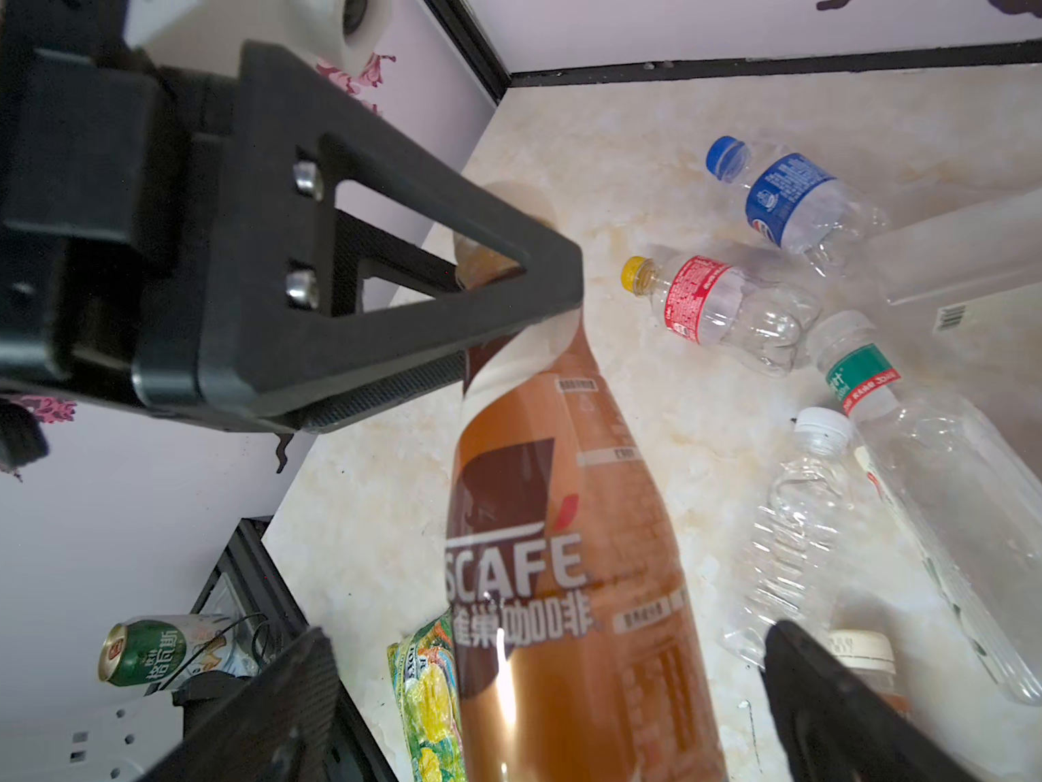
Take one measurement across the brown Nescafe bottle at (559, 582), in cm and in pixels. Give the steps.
Actual size ~ 4.9 cm
Endpoints: (451, 606), (679, 557)
Apparent size = sqrt((679 - 451)**2 + (606 - 557)**2) = 233 px
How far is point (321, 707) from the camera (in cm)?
9.0
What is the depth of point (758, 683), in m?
0.294
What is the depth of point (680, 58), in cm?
53.0
